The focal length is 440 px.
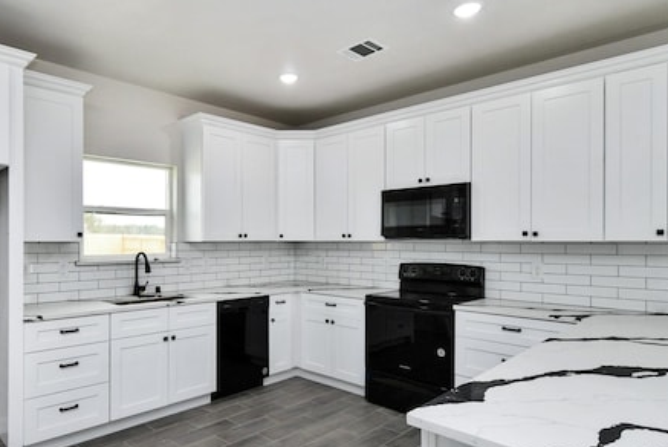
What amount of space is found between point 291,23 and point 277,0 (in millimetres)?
288

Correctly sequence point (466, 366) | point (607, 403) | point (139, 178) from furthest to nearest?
point (139, 178)
point (466, 366)
point (607, 403)

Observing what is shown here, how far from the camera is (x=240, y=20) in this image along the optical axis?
2.81 m

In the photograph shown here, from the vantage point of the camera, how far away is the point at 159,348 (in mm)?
3260

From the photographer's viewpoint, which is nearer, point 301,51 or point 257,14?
point 257,14

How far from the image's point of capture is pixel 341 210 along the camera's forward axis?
449 cm

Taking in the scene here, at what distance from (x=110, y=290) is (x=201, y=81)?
200cm

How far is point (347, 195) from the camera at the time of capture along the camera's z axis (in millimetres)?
4444

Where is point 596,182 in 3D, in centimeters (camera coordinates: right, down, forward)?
(171, -26, 319)

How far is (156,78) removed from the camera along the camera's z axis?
3731 millimetres

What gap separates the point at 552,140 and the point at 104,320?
135 inches

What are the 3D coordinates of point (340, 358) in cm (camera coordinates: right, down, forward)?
(4, 127, 409)

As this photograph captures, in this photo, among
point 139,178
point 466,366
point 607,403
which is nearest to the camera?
point 607,403

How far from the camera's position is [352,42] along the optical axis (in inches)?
127

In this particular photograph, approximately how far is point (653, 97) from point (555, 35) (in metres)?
0.74

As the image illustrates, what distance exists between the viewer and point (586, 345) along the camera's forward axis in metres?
2.08

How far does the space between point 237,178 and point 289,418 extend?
2271 millimetres

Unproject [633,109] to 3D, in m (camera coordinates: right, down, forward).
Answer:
(1.85, -0.71, 3.08)

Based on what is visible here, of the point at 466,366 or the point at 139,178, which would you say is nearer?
the point at 466,366

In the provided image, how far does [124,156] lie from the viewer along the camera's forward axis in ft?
12.4

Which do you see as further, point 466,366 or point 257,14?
point 466,366

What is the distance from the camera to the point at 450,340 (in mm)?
3382

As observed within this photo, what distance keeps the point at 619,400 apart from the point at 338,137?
11.6ft
